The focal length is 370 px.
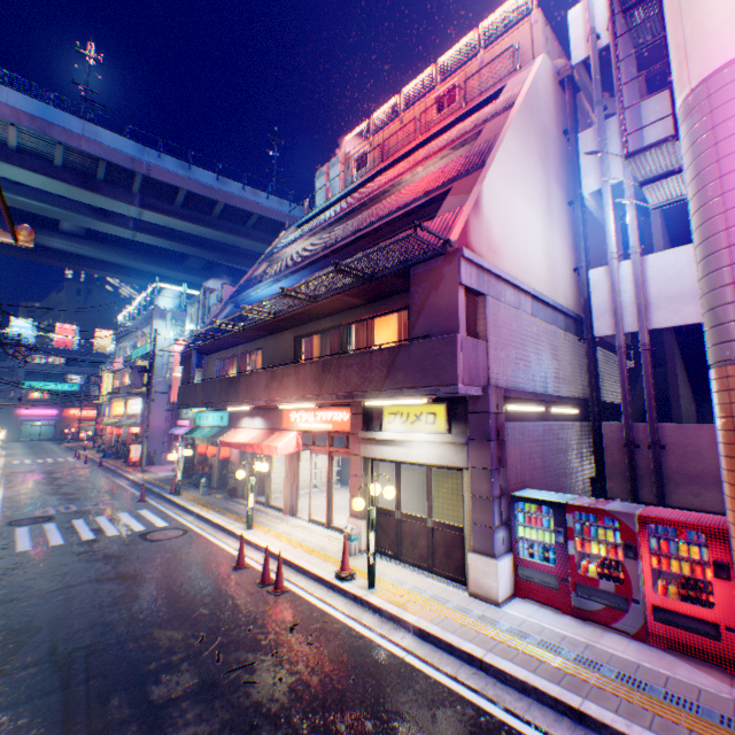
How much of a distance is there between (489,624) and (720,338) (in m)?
6.05

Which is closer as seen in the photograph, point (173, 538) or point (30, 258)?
point (173, 538)

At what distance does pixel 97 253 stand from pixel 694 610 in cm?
5950

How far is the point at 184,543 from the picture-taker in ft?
37.5

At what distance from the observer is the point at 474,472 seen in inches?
314

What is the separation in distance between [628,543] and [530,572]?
2.04 m

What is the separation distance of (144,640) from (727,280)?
11102 millimetres

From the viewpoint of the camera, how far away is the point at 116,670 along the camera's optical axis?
5688mm

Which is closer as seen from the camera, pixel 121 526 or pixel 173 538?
pixel 173 538

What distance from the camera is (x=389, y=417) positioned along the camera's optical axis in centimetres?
991

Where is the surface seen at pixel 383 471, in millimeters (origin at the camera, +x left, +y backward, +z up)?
(-474, -11234, -3177)

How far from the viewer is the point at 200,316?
26.4 metres

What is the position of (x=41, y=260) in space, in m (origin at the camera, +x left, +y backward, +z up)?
(43.08, -48.62, 14.21)

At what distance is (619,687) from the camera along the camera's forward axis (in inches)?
200

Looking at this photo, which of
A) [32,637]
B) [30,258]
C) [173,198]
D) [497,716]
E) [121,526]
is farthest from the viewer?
[30,258]

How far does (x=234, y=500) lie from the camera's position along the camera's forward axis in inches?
648

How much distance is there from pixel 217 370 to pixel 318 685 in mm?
17307

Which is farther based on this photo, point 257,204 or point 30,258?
point 30,258

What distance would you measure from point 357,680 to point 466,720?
161 centimetres

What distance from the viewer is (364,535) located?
1023cm

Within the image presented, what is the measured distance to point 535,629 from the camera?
21.2 ft

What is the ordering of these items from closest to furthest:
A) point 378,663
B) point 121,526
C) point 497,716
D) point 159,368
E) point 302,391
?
1. point 497,716
2. point 378,663
3. point 302,391
4. point 121,526
5. point 159,368

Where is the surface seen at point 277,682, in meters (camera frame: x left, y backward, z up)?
(1.33, -5.43, -4.66)
